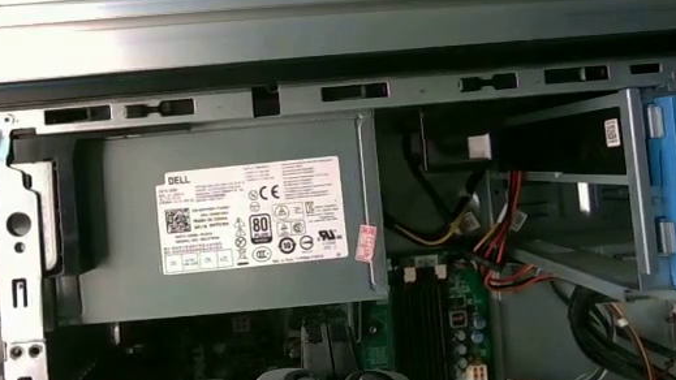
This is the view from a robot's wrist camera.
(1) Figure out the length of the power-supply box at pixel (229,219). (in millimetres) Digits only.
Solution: 116
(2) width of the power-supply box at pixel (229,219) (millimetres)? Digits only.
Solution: 77
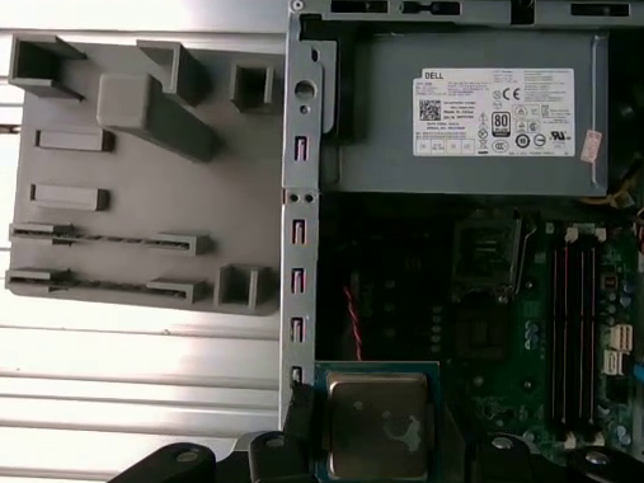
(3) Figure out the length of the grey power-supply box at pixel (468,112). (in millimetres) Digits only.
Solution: 122
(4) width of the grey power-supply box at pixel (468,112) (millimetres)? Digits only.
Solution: 78
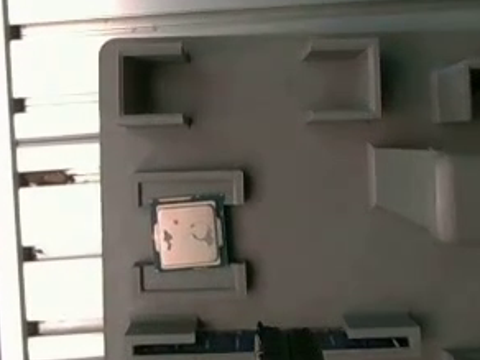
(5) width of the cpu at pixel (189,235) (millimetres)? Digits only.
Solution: 34
